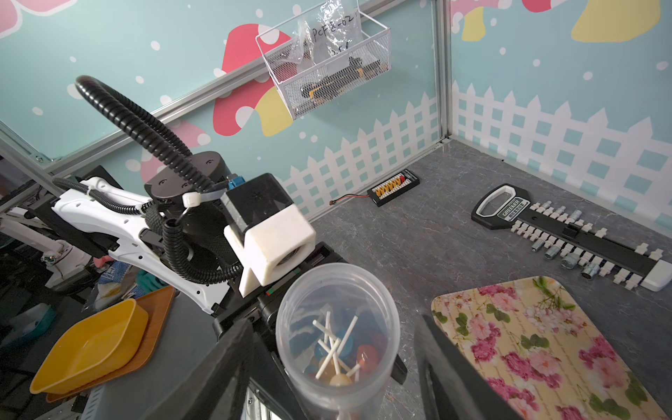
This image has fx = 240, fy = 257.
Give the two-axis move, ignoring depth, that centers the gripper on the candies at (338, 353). Right: 0.1 inches / down: 0.6 inches
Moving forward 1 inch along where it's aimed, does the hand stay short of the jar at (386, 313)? No
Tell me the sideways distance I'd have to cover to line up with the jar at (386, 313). Right: 1.0 inches
